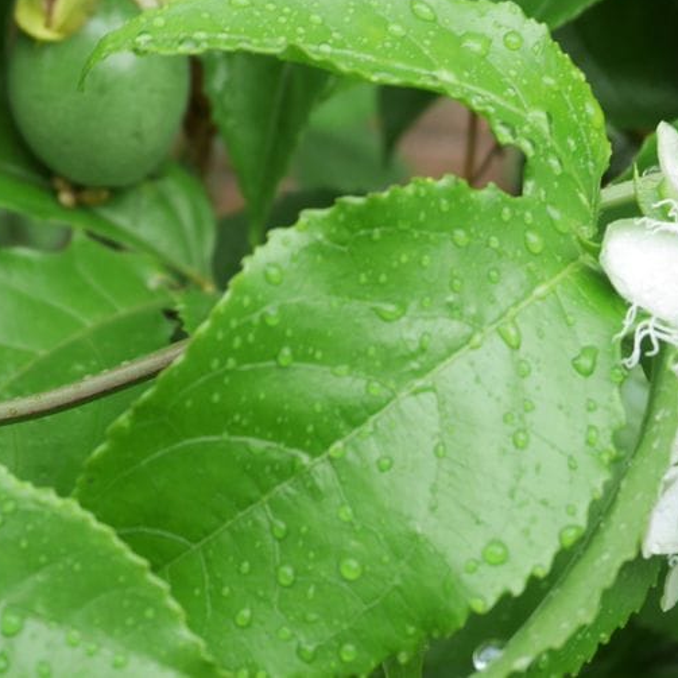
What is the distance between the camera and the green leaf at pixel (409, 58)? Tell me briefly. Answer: It's 37.8 cm away.
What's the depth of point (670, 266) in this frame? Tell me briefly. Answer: Looks like 37.2 cm.
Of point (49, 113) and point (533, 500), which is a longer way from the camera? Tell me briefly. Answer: Point (49, 113) is further.
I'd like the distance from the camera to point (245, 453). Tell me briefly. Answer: Its depth is about 35.4 cm.
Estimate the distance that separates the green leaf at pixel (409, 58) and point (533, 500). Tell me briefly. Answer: Roughly 6.9 cm.
